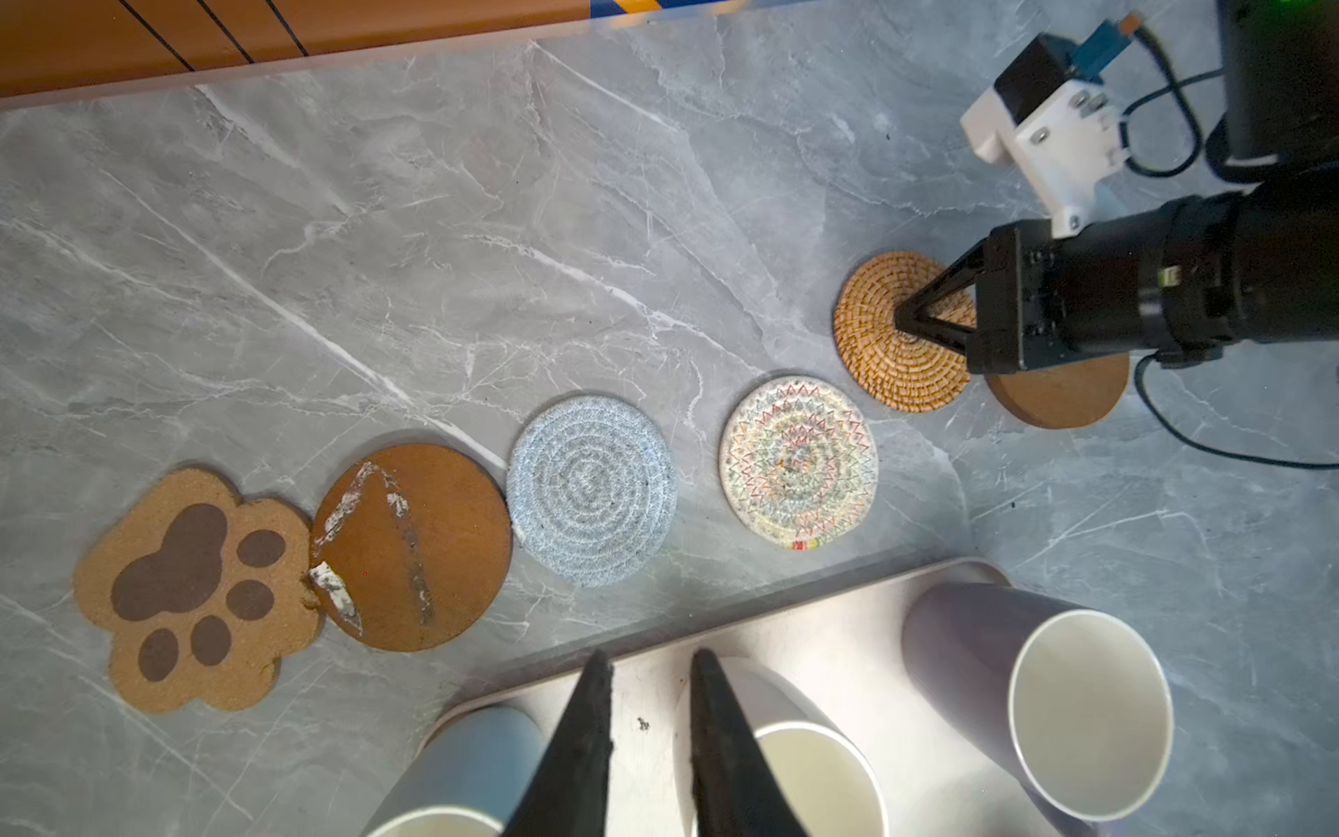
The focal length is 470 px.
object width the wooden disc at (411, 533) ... 10.8 centimeters
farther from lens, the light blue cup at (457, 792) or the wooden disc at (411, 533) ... the wooden disc
